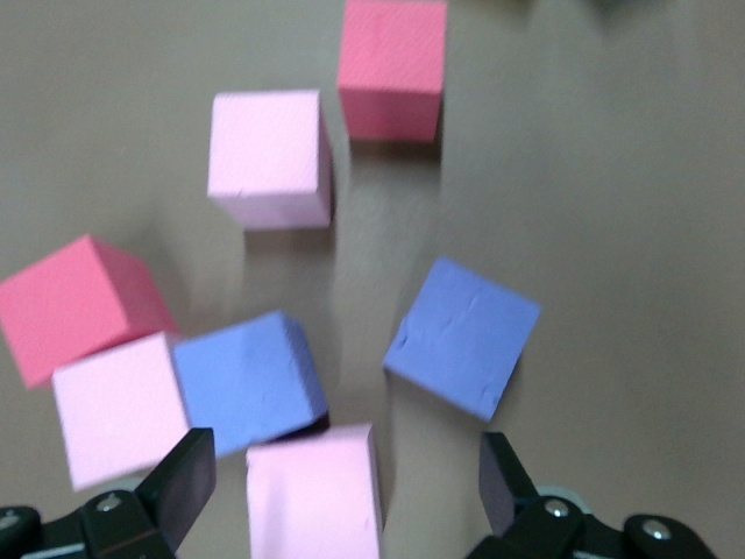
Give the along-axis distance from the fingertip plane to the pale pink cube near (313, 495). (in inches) Roughly 1.8 inches
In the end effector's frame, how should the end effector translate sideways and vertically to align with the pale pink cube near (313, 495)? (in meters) 0.019 meters to the left and 0.043 meters down
